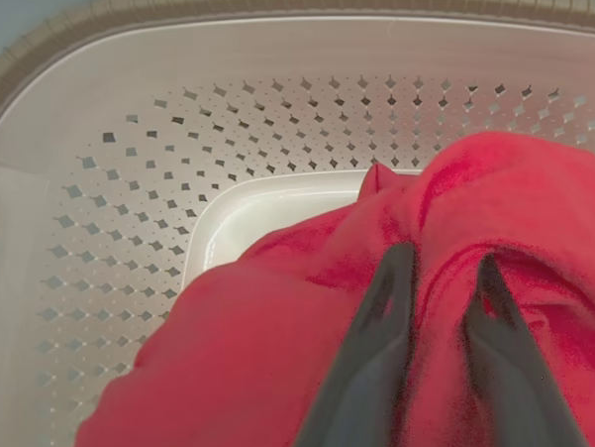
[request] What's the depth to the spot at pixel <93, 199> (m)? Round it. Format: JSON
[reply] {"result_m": 0.23}
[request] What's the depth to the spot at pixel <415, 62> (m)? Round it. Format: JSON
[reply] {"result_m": 0.18}
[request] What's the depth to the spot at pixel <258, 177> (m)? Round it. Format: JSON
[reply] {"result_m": 0.26}
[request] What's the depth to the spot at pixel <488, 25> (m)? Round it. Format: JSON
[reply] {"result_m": 0.15}
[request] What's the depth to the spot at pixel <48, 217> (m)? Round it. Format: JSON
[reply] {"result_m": 0.22}
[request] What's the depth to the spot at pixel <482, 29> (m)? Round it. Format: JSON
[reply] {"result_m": 0.15}
